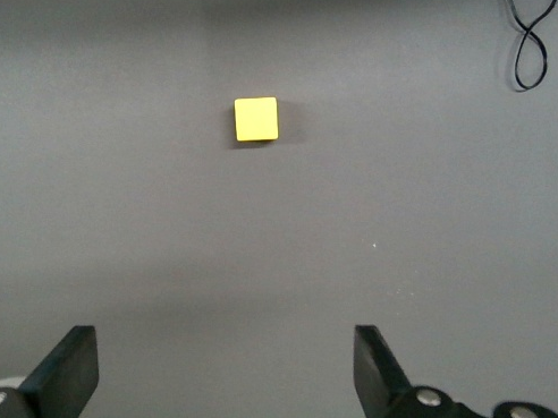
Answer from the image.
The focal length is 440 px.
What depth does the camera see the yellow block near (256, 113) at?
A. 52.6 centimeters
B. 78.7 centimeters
A. 52.6 centimeters
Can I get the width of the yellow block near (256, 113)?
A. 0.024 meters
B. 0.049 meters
B. 0.049 meters
